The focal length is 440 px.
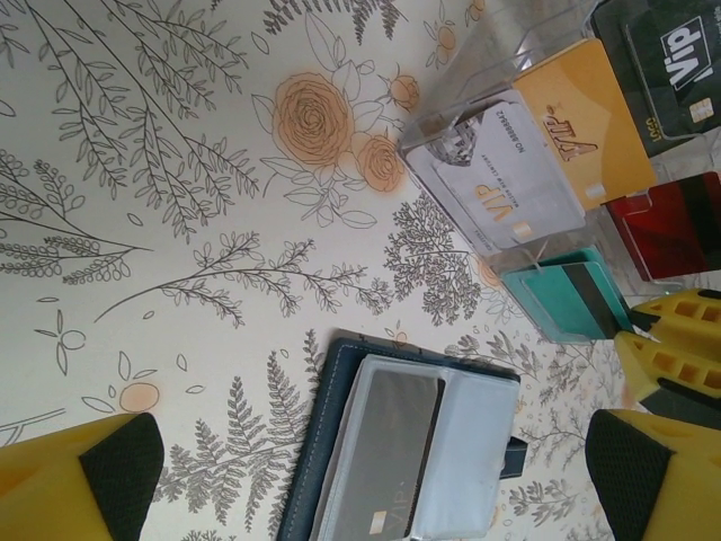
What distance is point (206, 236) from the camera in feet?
0.54

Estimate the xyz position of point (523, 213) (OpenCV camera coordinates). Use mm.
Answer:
(83, -30, 230)

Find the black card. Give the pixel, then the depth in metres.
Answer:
[676,73], 0.200 metres

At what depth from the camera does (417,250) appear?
9.18 inches

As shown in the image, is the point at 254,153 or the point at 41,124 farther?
the point at 254,153

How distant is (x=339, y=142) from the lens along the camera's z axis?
198 millimetres

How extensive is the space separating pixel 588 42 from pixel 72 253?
7.94 inches

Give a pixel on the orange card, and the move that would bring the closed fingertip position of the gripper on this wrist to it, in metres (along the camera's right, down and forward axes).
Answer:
(586, 124), offset (0.098, -0.100, 0.102)

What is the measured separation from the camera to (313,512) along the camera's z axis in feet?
0.66

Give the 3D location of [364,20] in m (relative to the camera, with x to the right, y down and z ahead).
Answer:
(0.000, -0.115, 0.201)

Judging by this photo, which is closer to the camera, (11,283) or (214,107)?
(11,283)

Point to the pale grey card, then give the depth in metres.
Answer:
(501, 186), 0.220 metres

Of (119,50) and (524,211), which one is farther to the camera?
(524,211)

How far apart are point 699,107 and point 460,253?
13.4 centimetres

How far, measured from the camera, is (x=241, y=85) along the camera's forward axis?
0.554ft

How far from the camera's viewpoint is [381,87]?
0.687 feet

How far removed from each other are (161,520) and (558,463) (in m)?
0.30

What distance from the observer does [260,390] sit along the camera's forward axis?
18.5cm

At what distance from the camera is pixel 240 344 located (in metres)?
0.18

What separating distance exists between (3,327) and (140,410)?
5.0cm
